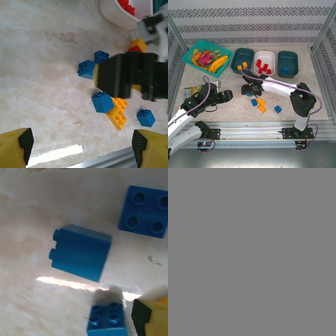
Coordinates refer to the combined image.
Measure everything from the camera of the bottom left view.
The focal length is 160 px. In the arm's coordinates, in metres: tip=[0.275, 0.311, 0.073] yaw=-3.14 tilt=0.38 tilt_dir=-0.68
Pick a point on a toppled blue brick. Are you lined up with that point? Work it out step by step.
Toppled blue brick: pixel (80, 252)
Spot straight below the gripper: (85, 269)
Offset right in the image ≈ 0.001 m
Offset up in the image ≈ 0.025 m
Image right, in the arm's axes = (cos(yaw), sin(yaw)) = (cos(-3.14), sin(-3.14)) = (-1.000, -0.002)
Image up, in the arm's axes = (-sin(yaw), cos(yaw)) = (0.002, -1.000)
Move = offset right × image right + offset up × image up = 0.001 × (-1.000, -0.002) + 0.025 × (0.002, -1.000) = (-0.001, -0.025) m
New position = tip + move = (0.275, 0.311) + (-0.001, -0.025) = (0.274, 0.286) m
Length of the move = √((-0.001)² + (-0.025)²) = 0.025 m
Lined up (within 0.02 m)? 0.025 ≥ 0.02, so no
